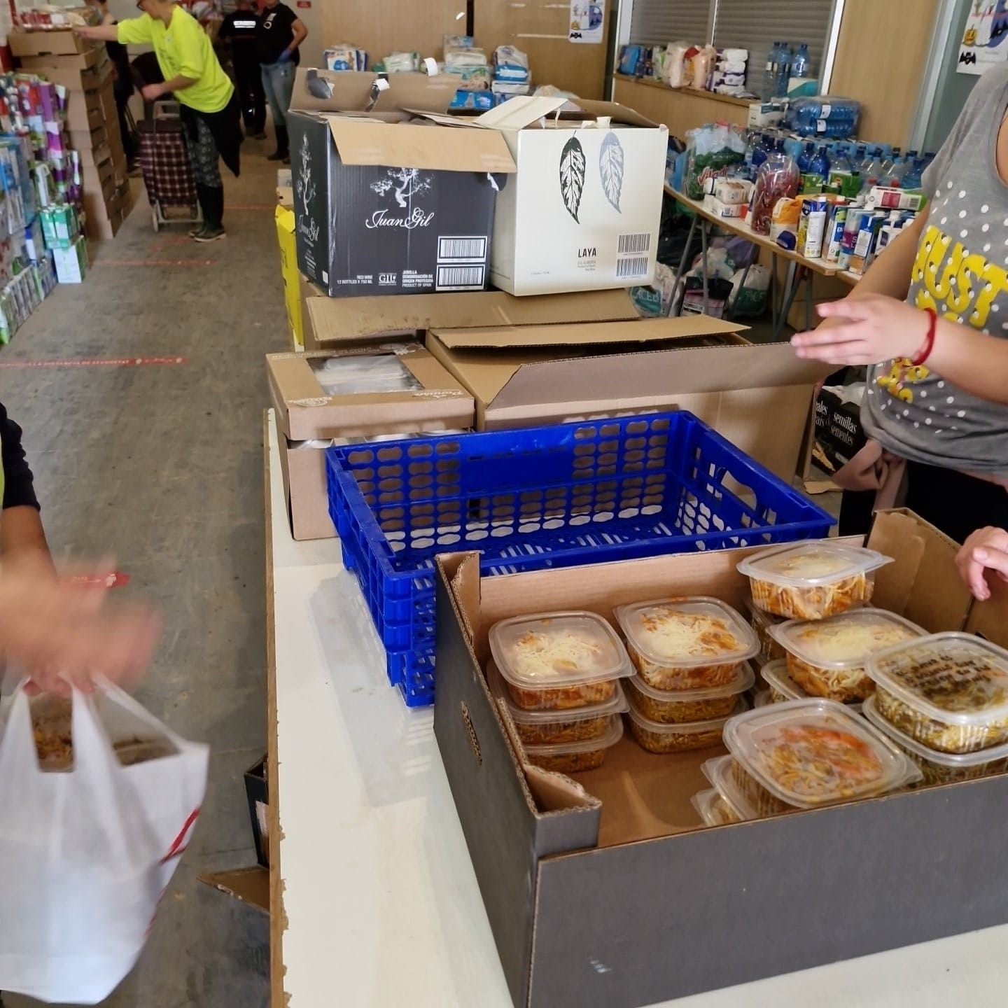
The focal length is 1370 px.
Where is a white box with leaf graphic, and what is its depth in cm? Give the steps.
Location: (577, 197)
Edges: (565, 291), (589, 102)
Span in the image = sqrt((589 - 565)^2 + (291 - 102)^2) = 191 px
Actual span: about 25.7 cm
Depth = focal length * actual span / span in the image = 1370 * 25.7 / 191 = 184.3 cm
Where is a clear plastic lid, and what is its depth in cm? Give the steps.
Location: (815, 752)
Edges: (725, 734), (918, 774)
Span in the image = sqrt((918 - 725)^2 + (774 - 734)^2) = 197 px
Actual span: about 16.7 cm
Depth = focal length * actual span / span in the image = 1370 * 16.7 / 197 = 116.1 cm
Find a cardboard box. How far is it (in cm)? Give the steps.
Location: (641, 379)
Edges: (426, 346), (810, 397)
Span in the image = sqrt((810 - 426)^2 + (397 - 346)^2) = 387 px
Actual span: about 46.2 cm
Depth = focal length * actual span / span in the image = 1370 * 46.2 / 387 = 163.6 cm
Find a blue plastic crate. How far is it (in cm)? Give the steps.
Location: (540, 509)
Edges: (343, 542), (827, 513)
Span in the image = sqrt((827 - 343)^2 + (542 - 513)^2) = 485 px
Actual span: about 55.3 cm
Depth = focal length * actual span / span in the image = 1370 * 55.3 / 485 = 156.2 cm
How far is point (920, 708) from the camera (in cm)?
115.1
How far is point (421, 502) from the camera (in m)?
1.542
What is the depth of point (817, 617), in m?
1.276
